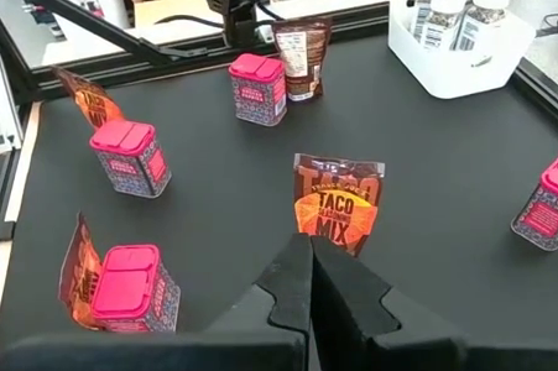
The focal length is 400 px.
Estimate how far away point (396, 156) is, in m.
0.514
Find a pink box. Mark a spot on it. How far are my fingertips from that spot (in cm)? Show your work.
Where the fingertips would meet: at (313, 247), depth ≈ 10.9 cm
Pink box: at (254, 71), depth ≈ 51.7 cm
Forward = object depth − fingertip depth = 51.7 − 10.9 = 40.8 cm
Right of the fingertips ≈ -3.7 cm
Down from the fingertips ≈ -15.8 cm
Distance = √(forward² + right² + down²) = √(40.8² + (-3.7)² + (-15.8)²) = 43.9 cm
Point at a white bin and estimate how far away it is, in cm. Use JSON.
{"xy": [452, 73], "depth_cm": 54.6}
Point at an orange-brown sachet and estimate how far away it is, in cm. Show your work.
Pixel: (337, 183)
Edges: (294, 201), (378, 210)
Span in the image = √((378 − 294)² + (210 − 201)²) = 84 px
Real span ≈ 7.9 cm
Depth = focal length × real span / span in the image = 400 × 7.9 / 84 = 37.6 cm
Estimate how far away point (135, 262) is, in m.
0.339
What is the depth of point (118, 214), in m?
0.481
